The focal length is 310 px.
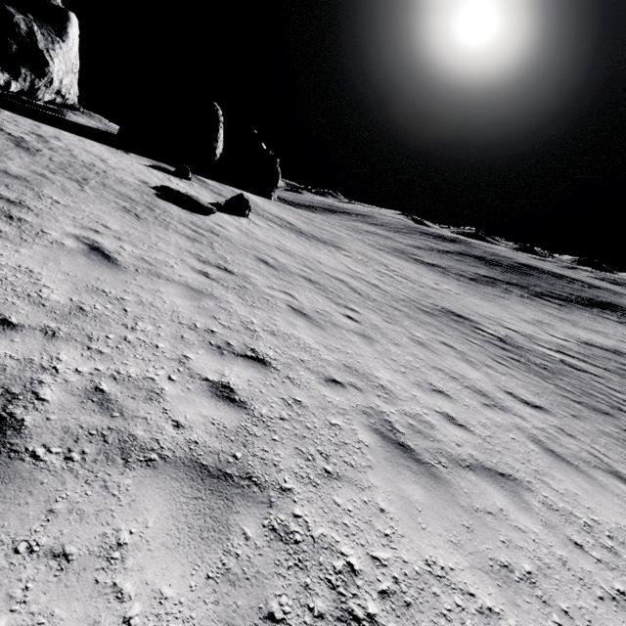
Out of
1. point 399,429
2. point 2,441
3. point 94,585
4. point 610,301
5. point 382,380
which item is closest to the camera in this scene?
point 94,585

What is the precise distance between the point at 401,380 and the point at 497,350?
9227 millimetres

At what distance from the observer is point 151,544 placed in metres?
2.01

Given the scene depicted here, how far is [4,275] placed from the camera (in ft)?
12.8

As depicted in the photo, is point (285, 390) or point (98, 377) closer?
point (98, 377)

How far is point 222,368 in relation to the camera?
4.12m

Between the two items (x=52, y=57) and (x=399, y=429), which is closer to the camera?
(x=52, y=57)

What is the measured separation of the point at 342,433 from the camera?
13.0 ft

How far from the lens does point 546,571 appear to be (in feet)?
10.7

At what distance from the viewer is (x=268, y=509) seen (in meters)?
2.58

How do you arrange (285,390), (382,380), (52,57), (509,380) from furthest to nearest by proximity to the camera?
(509,380) → (382,380) → (285,390) → (52,57)

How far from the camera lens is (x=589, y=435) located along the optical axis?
8.00m

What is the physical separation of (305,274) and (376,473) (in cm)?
919

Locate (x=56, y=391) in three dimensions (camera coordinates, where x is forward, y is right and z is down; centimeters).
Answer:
(272, -223, 68)

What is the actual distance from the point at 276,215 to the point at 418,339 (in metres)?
23.6

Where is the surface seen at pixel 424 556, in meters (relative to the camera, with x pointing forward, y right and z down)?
(2.83, 1.00, 2.19)

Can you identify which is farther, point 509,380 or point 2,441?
point 509,380

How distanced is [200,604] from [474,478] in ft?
12.5

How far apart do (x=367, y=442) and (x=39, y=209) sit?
25.0ft

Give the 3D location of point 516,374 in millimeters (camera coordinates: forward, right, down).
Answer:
(10930, 7121, 2135)

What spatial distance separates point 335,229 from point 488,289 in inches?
740

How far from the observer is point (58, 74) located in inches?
106

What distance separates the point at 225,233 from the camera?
1260 cm
